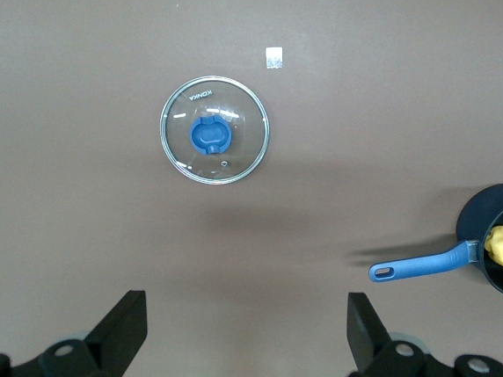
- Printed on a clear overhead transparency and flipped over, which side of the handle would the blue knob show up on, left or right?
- Right
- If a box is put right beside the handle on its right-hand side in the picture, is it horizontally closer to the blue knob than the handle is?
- No
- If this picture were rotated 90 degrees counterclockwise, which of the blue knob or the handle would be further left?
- The blue knob
